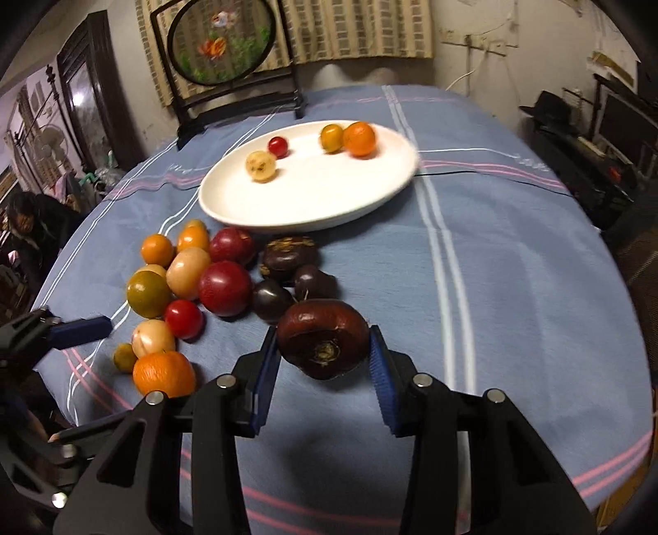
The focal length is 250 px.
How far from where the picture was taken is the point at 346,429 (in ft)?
0.390

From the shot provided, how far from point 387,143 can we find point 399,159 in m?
0.047

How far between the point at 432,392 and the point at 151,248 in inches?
10.55

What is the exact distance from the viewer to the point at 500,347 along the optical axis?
130mm

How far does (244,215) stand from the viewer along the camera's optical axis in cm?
25.6

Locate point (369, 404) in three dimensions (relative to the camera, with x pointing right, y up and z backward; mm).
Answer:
(25, -76, -127)

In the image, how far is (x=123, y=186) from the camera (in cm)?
44.1

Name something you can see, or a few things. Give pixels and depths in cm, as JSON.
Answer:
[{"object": "dark brown fruit", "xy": [323, 335], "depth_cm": 9.7}]

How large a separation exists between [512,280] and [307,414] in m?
0.175

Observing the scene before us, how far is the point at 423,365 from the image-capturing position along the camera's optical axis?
0.447ft

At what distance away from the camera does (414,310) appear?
0.162 m

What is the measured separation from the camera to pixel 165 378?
121 mm

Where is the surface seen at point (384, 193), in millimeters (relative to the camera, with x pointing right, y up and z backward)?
(48, 62, -199)

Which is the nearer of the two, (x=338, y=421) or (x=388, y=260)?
(x=338, y=421)

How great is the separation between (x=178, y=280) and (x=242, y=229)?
0.068 metres

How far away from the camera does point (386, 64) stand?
0.853m

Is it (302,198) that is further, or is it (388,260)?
(302,198)

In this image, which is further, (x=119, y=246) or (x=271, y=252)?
(x=119, y=246)
